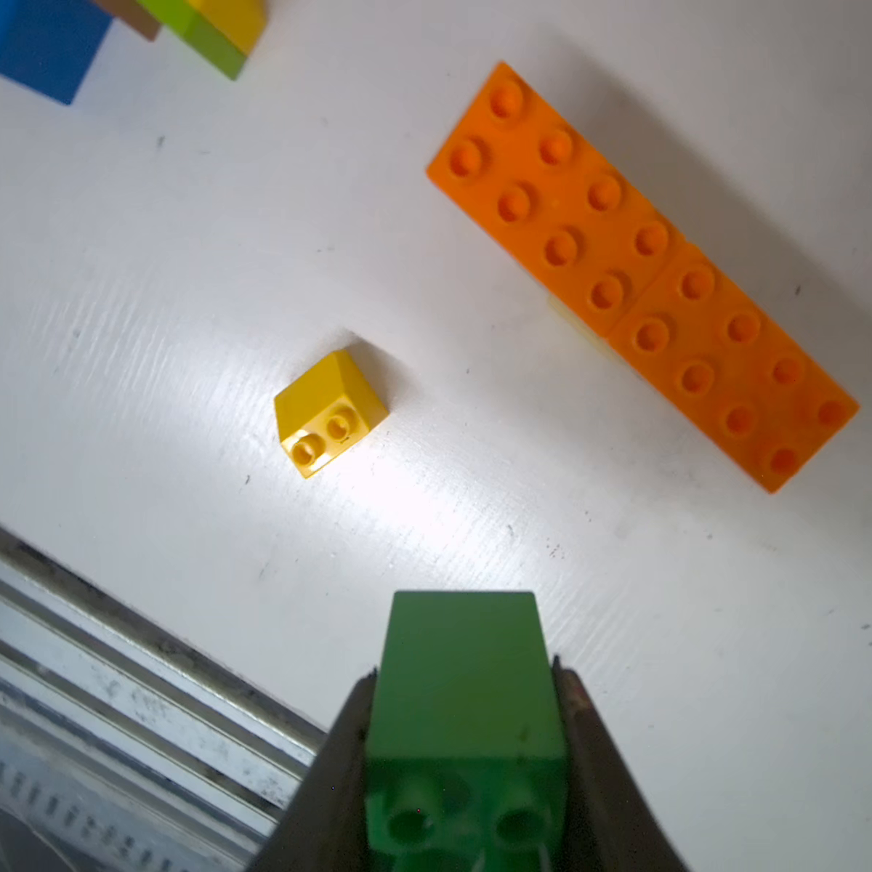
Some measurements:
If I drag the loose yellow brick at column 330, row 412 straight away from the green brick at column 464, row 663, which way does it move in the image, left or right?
left

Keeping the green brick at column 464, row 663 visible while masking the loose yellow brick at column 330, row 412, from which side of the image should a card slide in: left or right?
left

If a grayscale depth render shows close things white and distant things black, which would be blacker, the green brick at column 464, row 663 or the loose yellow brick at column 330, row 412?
the loose yellow brick

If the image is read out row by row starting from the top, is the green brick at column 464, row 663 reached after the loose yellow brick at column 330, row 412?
yes

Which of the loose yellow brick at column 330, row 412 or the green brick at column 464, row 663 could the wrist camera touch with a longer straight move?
the loose yellow brick

